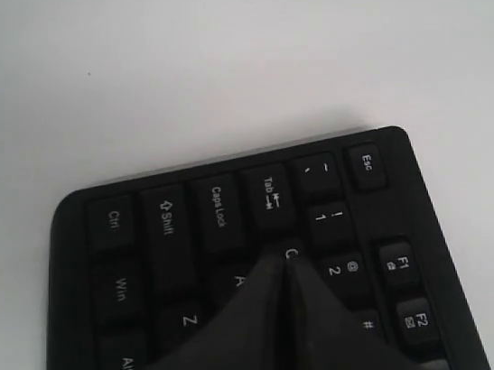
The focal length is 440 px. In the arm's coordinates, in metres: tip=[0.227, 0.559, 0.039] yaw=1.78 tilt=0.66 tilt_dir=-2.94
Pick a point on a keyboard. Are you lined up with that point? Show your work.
Keyboard: pixel (153, 253)
Going straight down, the gripper lands at: (279, 315)
Gap right in the picture ≈ -0.044 m
Gap up in the picture ≈ 0.020 m
Picture right, in the arm's axes = (cos(yaw), sin(yaw)) = (cos(1.78), sin(1.78)) = (-0.208, 0.978)
Picture up, in the arm's axes = (-sin(yaw), cos(yaw)) = (-0.978, -0.208)
Move = gap right * picture right + gap up * picture up = -0.044 * (-0.208, 0.978) + 0.020 * (-0.978, -0.208) = (-0.010, -0.047) m
Target = tip + move = (0.227, 0.559) + (-0.010, -0.047) = (0.217, 0.512) m
Length of the move = sqrt((-0.010)^2 + (-0.047)^2) = 0.048 m
Lined up (within 0.02 m)? 0.048 >= 0.02, so no
